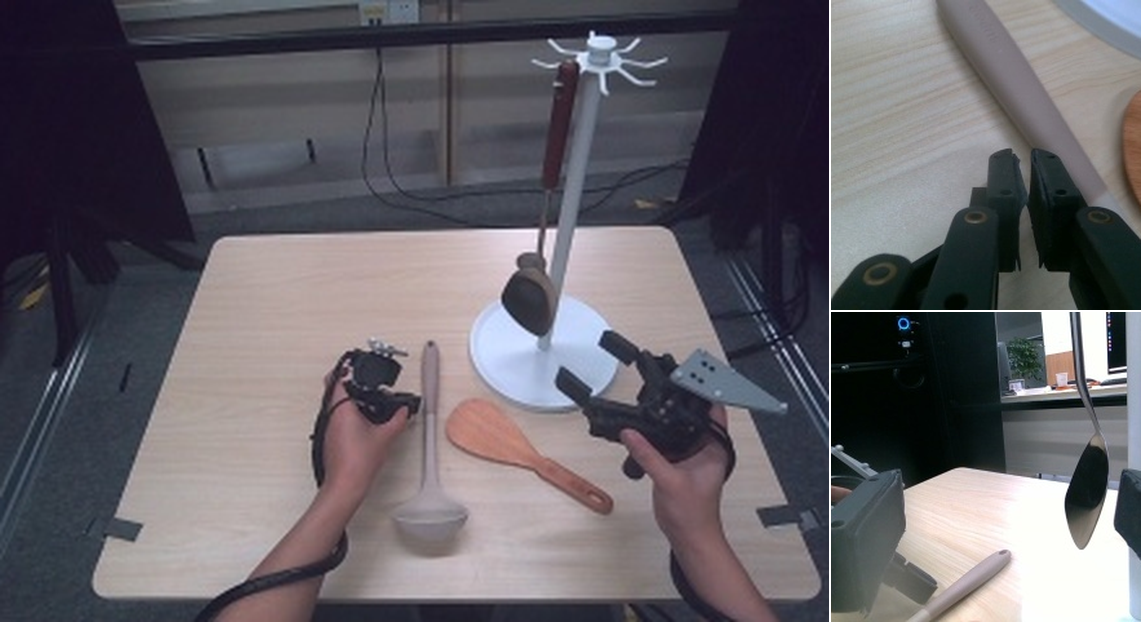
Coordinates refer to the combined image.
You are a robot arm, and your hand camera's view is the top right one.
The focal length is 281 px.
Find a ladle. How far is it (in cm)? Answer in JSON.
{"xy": [1025, 96], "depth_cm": 11.7}
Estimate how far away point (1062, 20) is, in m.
0.157
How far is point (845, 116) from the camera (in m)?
0.117
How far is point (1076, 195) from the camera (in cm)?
7.3
